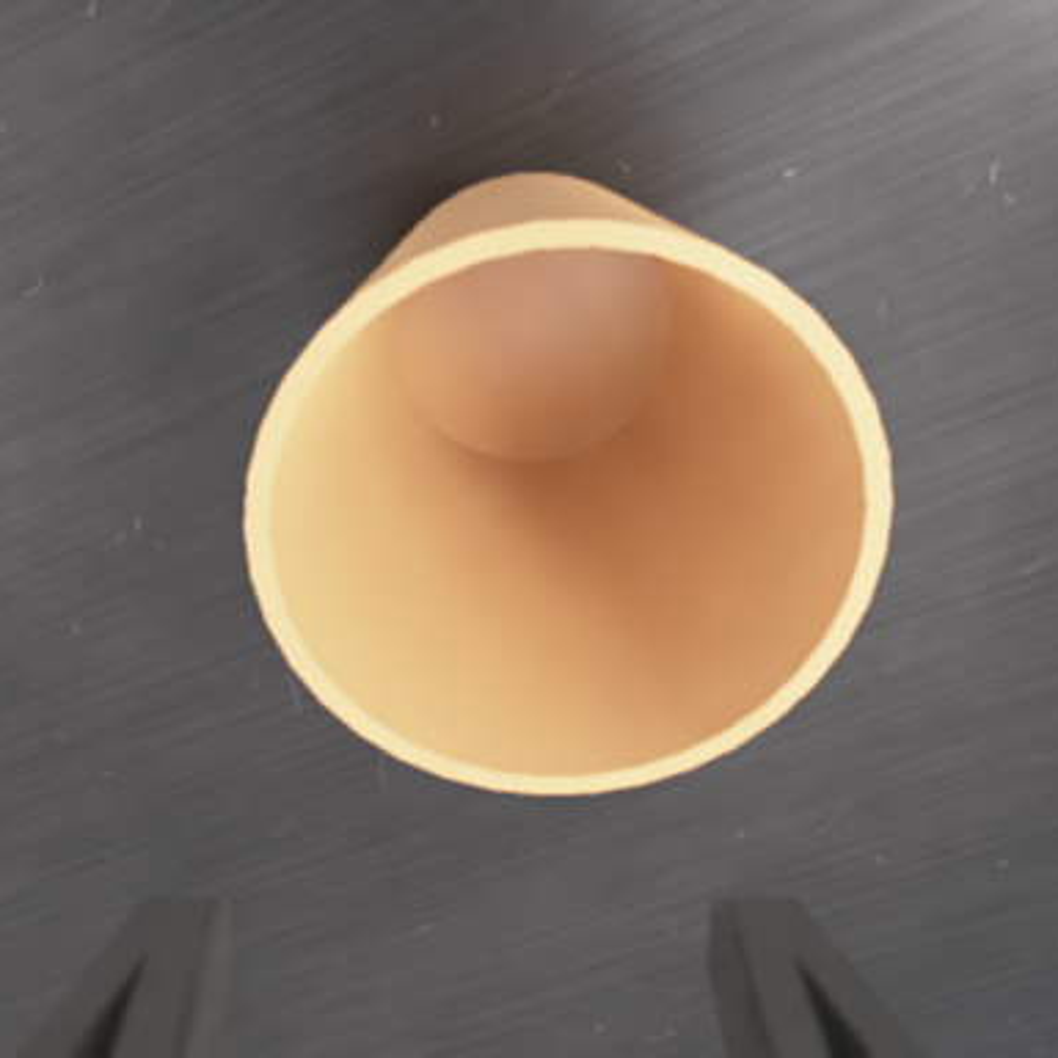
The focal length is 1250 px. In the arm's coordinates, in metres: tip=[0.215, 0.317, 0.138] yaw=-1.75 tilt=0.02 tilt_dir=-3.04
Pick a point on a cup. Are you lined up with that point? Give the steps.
Cup: pixel (566, 497)
Where the gripper would land: (461, 272)
Gap right in the picture ≈ 0.019 m
Gap up in the picture ≈ -0.039 m
Picture right, in the arm's axes = (cos(yaw), sin(yaw)) = (cos(-1.75), sin(-1.75)) = (-0.178, -0.984)
Picture up, in the arm's axes = (-sin(yaw), cos(yaw)) = (0.984, -0.178)
Move = gap right * picture right + gap up * picture up = 0.019 * (-0.178, -0.984) + (-0.039) * (0.984, -0.178) = (-0.042, -0.012) m
New position = tip + move = (0.215, 0.317) + (-0.042, -0.012) = (0.173, 0.305) m
Distance to move = sqrt((-0.042)^2 + (-0.012)^2) = 0.044 m
Lined up (within 0.02 m)? 0.044 >= 0.02, so no
